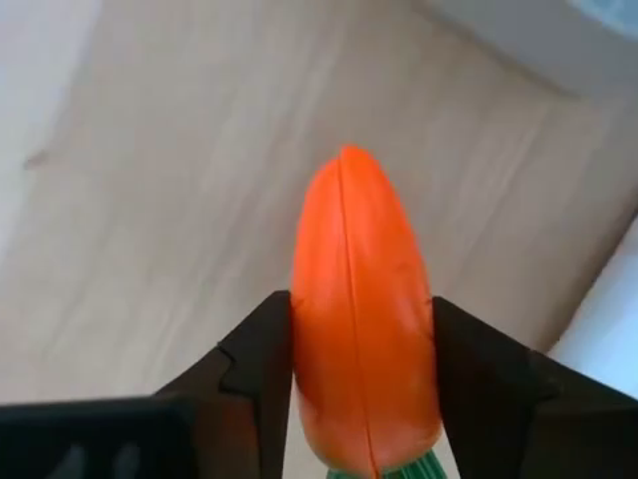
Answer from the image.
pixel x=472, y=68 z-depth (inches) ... 5.7
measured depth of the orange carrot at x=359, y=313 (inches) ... 3.6
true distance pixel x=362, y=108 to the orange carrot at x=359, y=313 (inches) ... 3.2
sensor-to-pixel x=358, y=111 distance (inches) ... 5.7
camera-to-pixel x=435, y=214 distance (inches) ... 6.0
